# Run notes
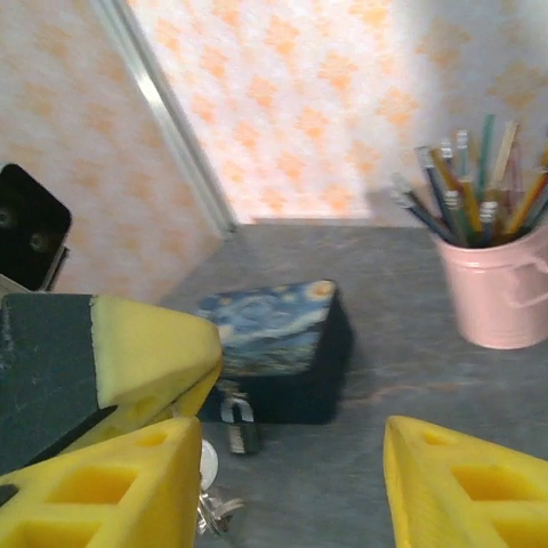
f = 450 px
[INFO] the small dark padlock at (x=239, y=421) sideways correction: left 5.0 cm
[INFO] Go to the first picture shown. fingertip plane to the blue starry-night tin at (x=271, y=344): 27.6 cm
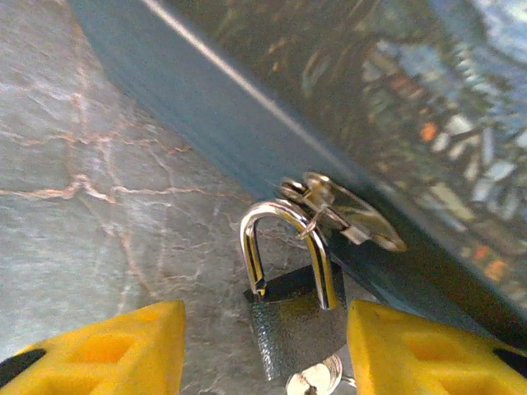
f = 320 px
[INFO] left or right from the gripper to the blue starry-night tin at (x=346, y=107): right
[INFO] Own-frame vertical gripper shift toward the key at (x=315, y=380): down
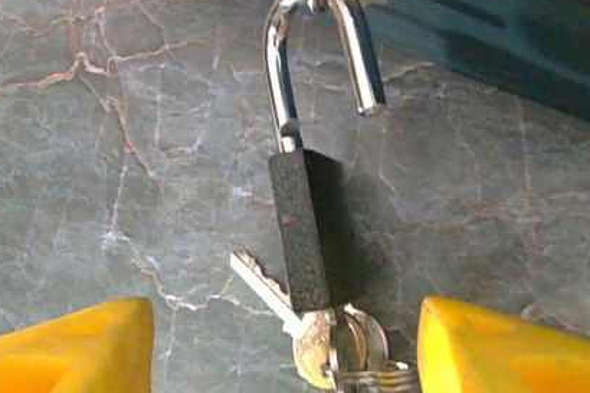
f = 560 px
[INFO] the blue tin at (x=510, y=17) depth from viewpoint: 8.3 cm
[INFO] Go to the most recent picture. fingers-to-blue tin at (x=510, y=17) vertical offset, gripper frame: up 4.9 cm
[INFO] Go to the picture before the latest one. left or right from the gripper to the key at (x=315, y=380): right
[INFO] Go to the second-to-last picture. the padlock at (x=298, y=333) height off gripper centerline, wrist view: down 0.7 cm
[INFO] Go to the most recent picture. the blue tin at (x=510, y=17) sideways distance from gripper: right 3.3 cm
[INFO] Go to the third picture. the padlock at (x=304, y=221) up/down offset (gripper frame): up 0.6 cm
